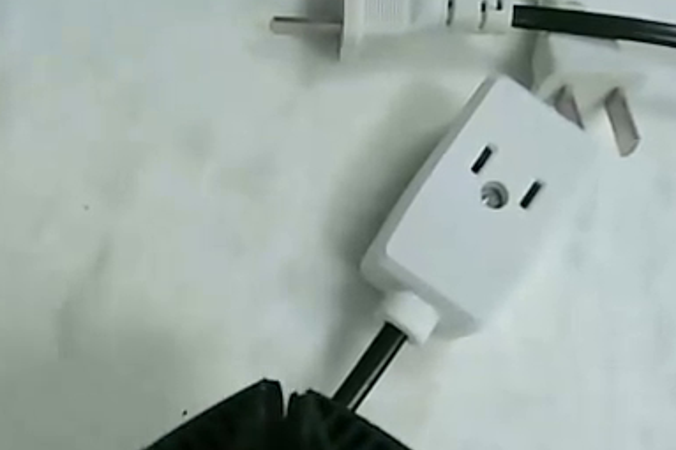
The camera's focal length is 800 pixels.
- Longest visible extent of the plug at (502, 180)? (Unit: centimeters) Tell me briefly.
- Best guess, 5.5 centimeters.
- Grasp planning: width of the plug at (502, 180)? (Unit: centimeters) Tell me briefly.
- About 2.9 centimeters across.
